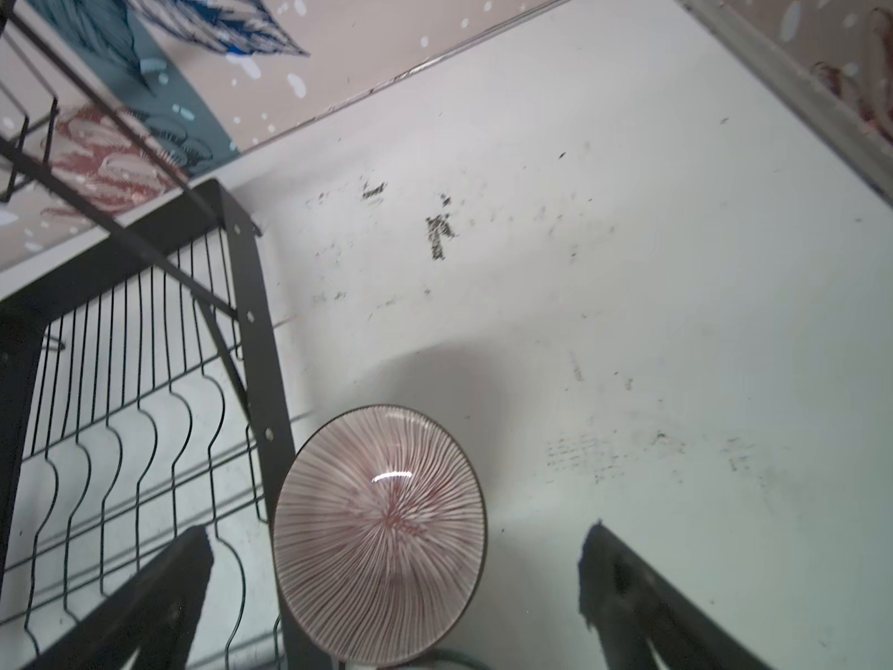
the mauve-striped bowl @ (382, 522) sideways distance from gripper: left 0.7 cm
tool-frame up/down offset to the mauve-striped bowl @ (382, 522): down 12.2 cm
